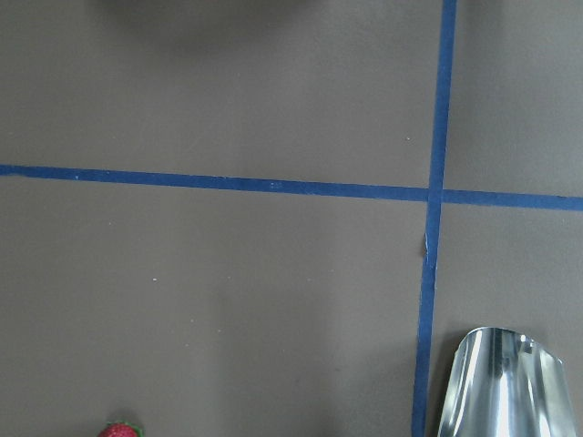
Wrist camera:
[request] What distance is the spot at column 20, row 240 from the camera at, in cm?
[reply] 35.7 cm
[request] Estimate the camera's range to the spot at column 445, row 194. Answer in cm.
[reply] 31.4 cm
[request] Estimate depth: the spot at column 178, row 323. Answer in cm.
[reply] 34.1 cm
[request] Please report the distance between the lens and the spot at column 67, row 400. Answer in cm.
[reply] 35.3 cm
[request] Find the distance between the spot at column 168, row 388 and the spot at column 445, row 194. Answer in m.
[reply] 0.267 m
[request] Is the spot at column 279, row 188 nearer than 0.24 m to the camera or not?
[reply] no
